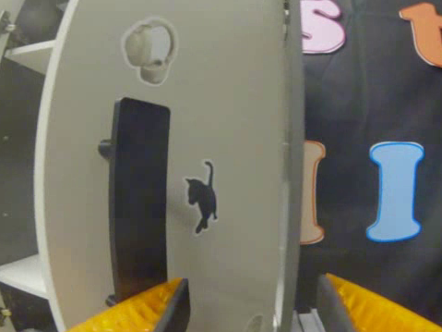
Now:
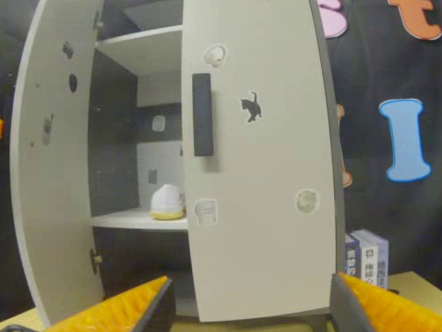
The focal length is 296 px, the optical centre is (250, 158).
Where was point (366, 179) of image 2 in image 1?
[341, 237]
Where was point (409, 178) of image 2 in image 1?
[392, 238]
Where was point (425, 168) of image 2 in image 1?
[414, 228]
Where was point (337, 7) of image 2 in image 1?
[335, 16]
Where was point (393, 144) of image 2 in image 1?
[380, 197]
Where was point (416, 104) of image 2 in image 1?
[416, 149]
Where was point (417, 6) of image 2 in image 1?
[434, 23]
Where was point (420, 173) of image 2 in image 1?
[406, 233]
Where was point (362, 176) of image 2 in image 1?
[336, 232]
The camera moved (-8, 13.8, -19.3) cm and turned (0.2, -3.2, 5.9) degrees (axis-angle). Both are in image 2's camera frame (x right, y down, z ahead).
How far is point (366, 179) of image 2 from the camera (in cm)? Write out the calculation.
Match in image 1: (341, 237)
Lens distortion: too large to triangulate
Depth ≈ 95.7 cm
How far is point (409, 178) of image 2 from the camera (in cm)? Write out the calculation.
Match in image 1: (392, 238)
Lens distortion: too large to triangulate
Depth ≈ 92.8 cm
